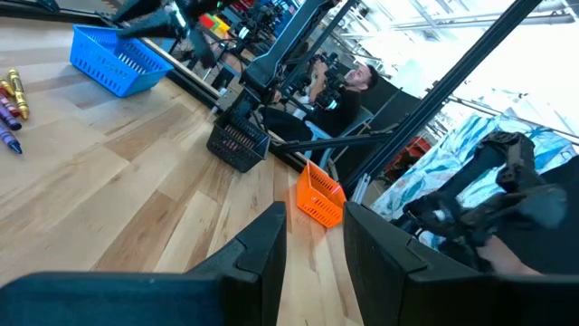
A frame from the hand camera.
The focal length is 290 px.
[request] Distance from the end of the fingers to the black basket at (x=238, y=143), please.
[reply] 43.5 cm
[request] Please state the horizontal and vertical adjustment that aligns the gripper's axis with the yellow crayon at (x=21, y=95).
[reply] left 31.4 cm, up 1.8 cm
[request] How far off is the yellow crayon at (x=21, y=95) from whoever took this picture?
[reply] 32.5 cm
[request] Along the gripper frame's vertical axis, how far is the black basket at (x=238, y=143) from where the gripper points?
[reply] down 8.8 cm
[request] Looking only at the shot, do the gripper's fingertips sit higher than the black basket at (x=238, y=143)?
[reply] no
